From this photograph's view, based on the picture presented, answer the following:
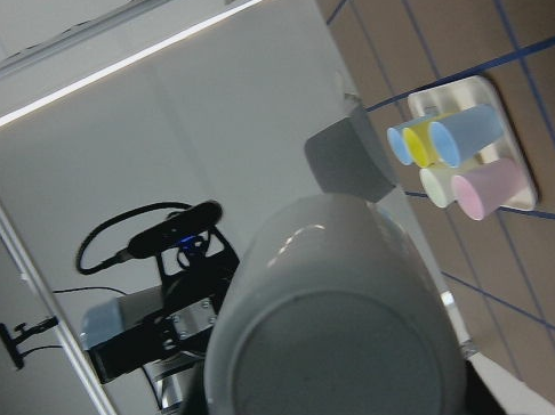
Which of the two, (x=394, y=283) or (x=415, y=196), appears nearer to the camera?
(x=394, y=283)

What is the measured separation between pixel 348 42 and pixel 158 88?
1.36m

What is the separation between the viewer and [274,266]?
0.14m

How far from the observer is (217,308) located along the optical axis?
38.0 centimetres

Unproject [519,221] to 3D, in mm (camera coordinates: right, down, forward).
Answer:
(400, 24, 862)

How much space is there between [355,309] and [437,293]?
2.7cm

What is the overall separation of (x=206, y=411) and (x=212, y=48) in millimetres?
2392

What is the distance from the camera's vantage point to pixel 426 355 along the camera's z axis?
13.2 centimetres

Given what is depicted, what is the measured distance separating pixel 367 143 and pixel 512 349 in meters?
1.24

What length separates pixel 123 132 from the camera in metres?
2.38

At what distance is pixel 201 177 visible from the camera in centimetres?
242.0

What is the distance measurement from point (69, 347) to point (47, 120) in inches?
54.43

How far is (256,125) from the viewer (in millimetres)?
2421

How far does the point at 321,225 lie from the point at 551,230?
2.411 feet

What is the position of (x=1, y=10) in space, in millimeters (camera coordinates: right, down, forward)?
(-1151, -823, 2215)

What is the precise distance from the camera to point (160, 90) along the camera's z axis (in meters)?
2.38

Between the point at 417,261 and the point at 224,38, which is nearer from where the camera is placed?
the point at 417,261

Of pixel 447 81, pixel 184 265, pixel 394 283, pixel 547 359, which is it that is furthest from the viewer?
pixel 547 359

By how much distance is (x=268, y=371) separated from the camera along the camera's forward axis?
139mm

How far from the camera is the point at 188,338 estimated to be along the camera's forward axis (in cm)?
38.4

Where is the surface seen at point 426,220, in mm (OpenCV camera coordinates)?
(380, 34, 1337)

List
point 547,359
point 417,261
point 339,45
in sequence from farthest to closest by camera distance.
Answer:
point 339,45
point 547,359
point 417,261

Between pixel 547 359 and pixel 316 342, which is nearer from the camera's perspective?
pixel 316 342
